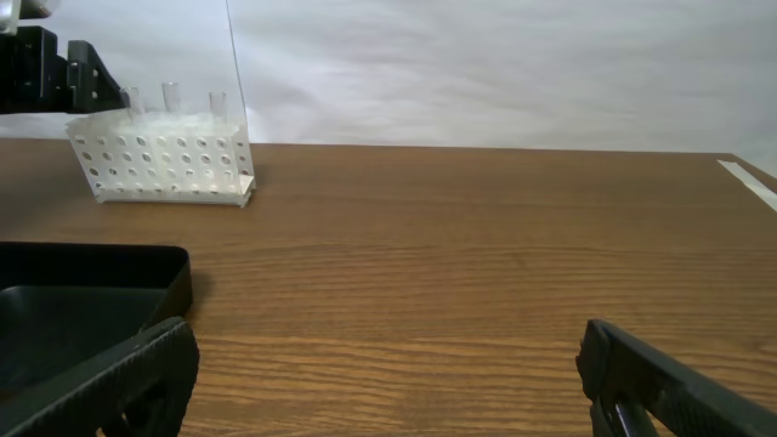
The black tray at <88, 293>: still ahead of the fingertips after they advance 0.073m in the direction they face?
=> yes
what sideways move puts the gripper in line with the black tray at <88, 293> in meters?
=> 0.267m to the left, roughly.
